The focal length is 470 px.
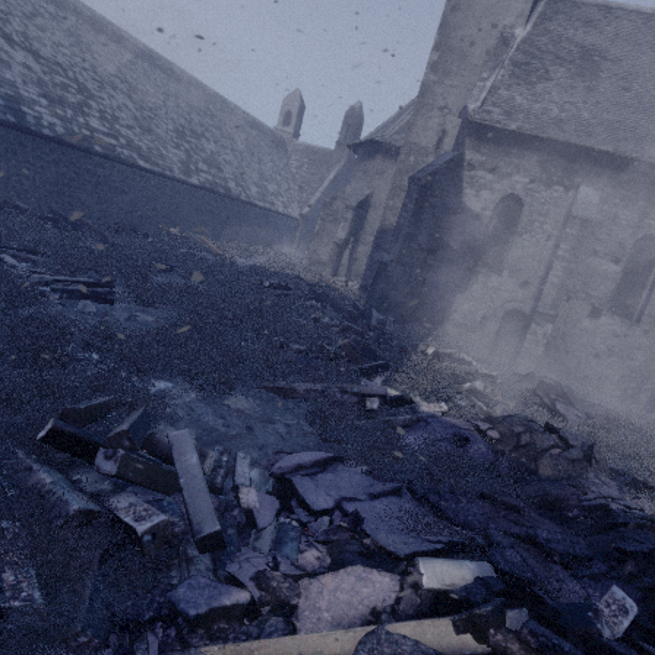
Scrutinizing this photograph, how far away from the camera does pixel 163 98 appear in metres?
25.7

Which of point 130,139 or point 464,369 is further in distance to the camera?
point 130,139

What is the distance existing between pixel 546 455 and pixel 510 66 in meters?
15.0

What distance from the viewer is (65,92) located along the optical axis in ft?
60.9

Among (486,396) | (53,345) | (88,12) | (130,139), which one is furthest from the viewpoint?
(88,12)

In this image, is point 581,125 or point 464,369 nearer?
point 464,369

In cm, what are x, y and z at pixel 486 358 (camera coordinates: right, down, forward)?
(548, 112, 1566)

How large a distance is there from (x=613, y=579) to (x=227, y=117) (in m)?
34.1

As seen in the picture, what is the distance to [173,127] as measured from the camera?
24.9m

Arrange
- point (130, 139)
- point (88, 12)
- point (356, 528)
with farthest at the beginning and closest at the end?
1. point (88, 12)
2. point (130, 139)
3. point (356, 528)

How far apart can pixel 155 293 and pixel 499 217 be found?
36.8 feet

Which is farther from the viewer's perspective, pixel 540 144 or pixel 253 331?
pixel 540 144

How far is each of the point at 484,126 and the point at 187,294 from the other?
36.2 ft

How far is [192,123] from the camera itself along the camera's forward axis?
27.2 meters

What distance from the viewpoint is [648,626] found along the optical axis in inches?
121

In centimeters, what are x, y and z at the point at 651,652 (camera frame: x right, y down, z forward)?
(198, 199, 259)

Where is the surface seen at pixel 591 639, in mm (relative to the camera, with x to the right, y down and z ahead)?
(1586, 1878, 2578)

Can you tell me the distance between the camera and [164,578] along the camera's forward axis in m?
2.79

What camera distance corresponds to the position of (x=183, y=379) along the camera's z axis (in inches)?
247

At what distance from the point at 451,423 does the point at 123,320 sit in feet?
19.4

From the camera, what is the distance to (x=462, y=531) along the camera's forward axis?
4.05 meters

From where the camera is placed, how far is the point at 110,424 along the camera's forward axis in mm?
4513

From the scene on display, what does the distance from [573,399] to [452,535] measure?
8207 mm
